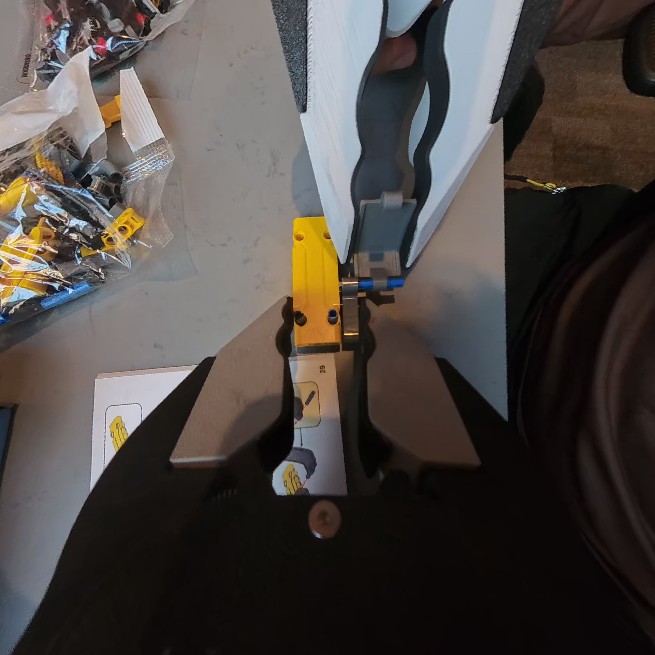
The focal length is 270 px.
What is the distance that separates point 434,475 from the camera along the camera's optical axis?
0.199 feet

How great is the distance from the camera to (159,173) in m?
0.160

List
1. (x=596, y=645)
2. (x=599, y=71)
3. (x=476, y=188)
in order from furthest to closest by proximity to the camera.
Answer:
(x=599, y=71)
(x=476, y=188)
(x=596, y=645)

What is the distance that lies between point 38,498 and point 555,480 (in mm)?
339

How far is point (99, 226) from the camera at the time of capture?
12.9 cm

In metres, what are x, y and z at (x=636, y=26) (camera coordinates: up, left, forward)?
(0.221, -0.226, 0.202)

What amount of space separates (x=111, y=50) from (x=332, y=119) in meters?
0.151

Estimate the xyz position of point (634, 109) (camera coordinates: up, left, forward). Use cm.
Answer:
(76.9, -108.3, 96.9)

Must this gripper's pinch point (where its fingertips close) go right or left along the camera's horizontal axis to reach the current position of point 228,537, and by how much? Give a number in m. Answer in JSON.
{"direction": "left", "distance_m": 0.017}

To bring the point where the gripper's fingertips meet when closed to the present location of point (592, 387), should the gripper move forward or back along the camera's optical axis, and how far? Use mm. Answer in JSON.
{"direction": "forward", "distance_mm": 35}

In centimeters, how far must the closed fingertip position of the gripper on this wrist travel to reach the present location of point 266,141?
10.8

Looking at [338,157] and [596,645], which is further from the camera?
[338,157]

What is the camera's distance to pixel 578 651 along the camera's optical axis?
37mm

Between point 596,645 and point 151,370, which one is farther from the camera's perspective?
point 151,370

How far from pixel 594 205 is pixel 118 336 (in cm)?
38.2

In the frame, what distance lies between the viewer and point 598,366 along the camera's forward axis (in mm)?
184

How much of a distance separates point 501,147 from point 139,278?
23.2cm

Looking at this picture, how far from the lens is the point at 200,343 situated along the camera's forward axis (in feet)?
0.494

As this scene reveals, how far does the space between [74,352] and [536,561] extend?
201mm

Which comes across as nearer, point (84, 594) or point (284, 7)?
point (84, 594)

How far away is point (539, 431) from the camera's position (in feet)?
0.750

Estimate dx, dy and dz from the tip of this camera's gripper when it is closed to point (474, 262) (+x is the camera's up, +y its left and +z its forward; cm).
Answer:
(2.3, -8.6, 0.8)

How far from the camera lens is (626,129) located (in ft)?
3.150

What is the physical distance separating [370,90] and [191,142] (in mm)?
118

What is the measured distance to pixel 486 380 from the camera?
150mm

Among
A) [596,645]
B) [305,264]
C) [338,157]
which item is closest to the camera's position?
[596,645]

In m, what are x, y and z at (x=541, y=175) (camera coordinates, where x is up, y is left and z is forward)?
(0.518, -0.729, 0.934)
